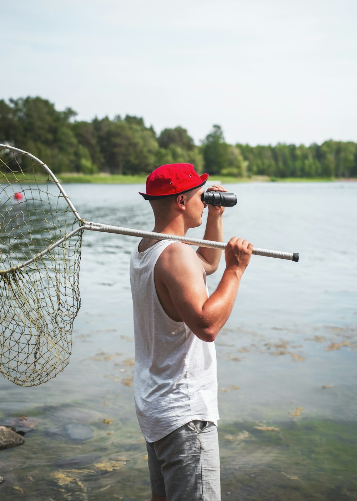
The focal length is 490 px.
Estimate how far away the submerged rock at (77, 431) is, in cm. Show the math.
Endpoints: (64, 430), (93, 431)
Physical span: about 27.9 cm
Apparent span = sqrt((93 - 64)^2 + (431 - 430)^2) = 29 px
Depth = focal length * physical span / apparent span = 490 * 27.9 / 29 = 471.4 cm
